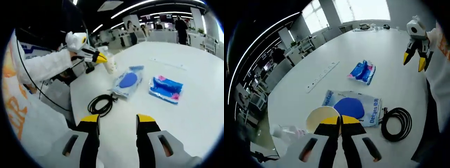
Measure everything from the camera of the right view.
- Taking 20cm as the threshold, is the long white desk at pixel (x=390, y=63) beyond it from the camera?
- yes
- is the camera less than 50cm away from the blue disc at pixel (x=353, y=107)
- yes
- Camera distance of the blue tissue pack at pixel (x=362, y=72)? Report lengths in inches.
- 12.6in or so.
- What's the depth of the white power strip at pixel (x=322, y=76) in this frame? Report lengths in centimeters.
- It's 43.5cm away.
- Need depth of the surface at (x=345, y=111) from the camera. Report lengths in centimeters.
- Maybe 24.1cm.
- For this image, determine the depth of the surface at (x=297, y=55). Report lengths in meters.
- Maybe 2.507m.
